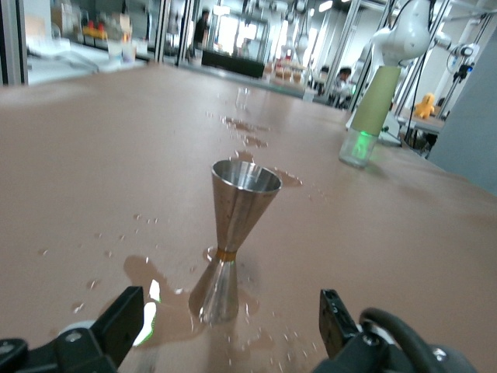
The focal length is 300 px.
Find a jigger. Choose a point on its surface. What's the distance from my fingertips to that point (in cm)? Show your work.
Where the fingertips would meet: at (232, 303), depth ≈ 16.4 cm
Jigger: at (233, 237), depth ≈ 21.1 cm
Forward = object depth - fingertip depth = 21.1 - 16.4 = 4.7 cm
Right of the fingertips ≈ -0.2 cm
Down from the fingertips ≈ -2.9 cm
Distance = √(forward² + right² + down²) = √(4.7² + (-0.2)² + (-2.9)²) = 5.5 cm
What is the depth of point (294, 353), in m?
0.222
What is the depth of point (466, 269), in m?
0.402
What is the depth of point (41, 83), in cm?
71.5
